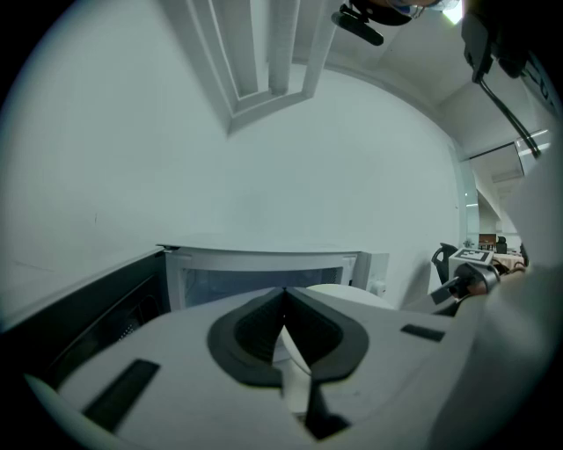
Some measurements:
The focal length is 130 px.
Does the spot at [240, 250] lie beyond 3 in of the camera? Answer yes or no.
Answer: Yes
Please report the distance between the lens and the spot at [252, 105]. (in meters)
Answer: ~0.726 m
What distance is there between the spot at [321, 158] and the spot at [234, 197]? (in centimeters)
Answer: ~53.5 cm
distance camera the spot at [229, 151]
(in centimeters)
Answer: ~69.0 cm
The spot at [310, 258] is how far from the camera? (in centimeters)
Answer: ~21.5 cm
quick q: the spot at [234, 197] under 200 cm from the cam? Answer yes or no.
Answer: Yes
